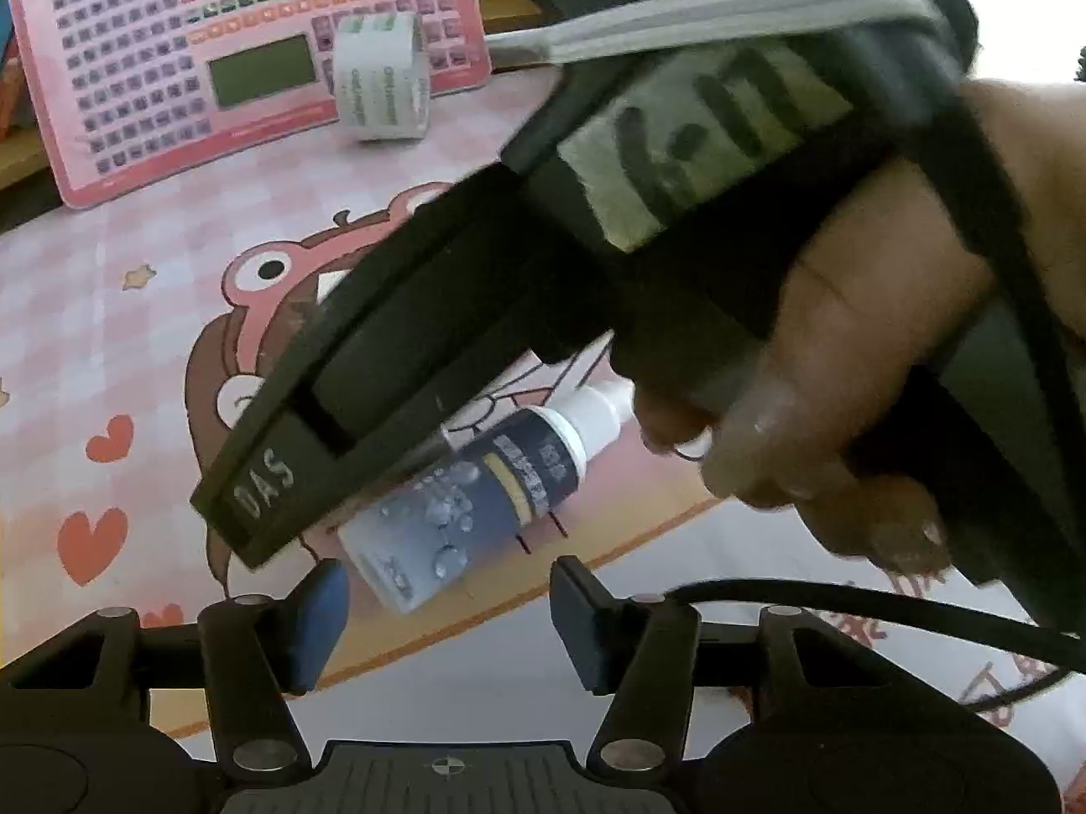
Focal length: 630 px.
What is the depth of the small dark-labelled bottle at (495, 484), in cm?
18.3
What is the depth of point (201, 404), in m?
0.245
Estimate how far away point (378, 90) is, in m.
0.311
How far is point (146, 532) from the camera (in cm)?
21.0
